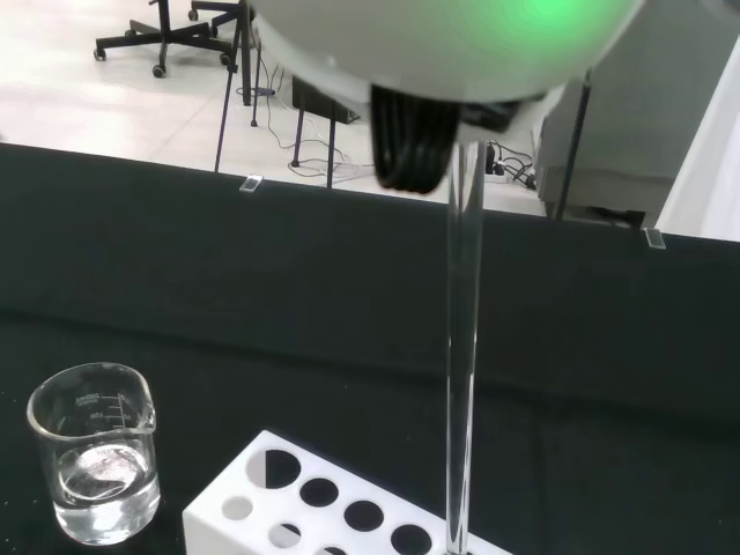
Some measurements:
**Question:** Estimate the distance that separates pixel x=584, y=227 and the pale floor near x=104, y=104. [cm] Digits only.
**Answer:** 260

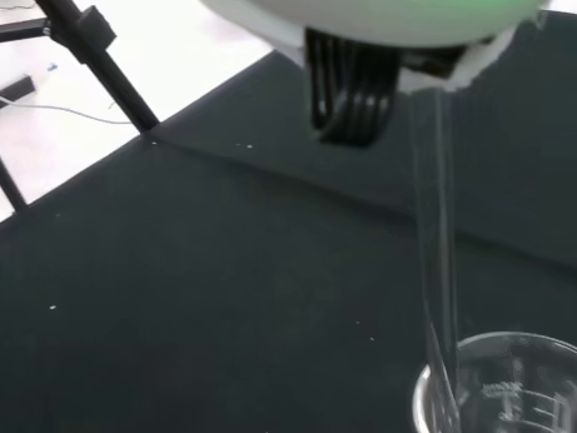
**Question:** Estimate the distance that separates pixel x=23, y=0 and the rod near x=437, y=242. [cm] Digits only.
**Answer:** 256

